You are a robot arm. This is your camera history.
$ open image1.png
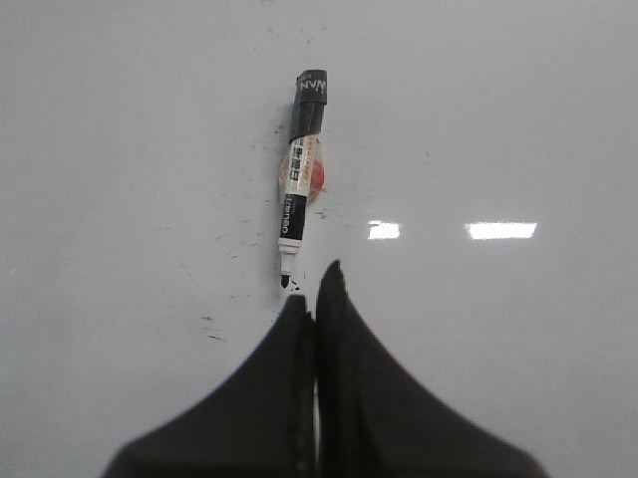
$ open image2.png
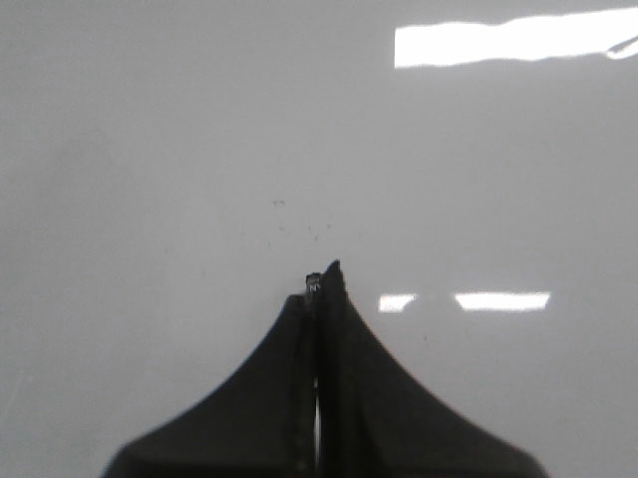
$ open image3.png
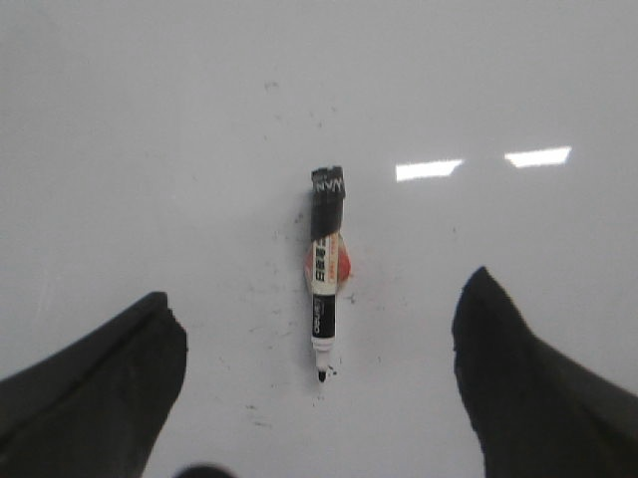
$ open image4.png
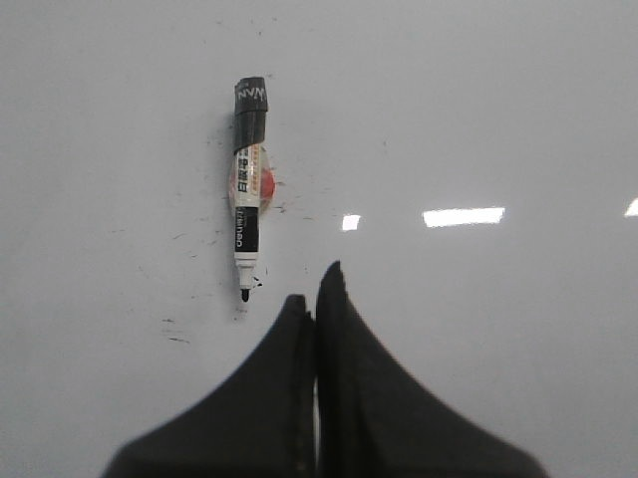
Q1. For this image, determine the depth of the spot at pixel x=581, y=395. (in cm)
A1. roughly 30.1 cm

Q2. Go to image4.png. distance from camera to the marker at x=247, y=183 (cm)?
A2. roughly 29.7 cm

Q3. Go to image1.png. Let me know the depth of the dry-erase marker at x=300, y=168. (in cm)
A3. roughly 30.6 cm

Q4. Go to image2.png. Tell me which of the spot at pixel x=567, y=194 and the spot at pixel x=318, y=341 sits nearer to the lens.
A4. the spot at pixel x=318, y=341

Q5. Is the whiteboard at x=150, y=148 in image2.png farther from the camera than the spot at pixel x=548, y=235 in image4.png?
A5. yes

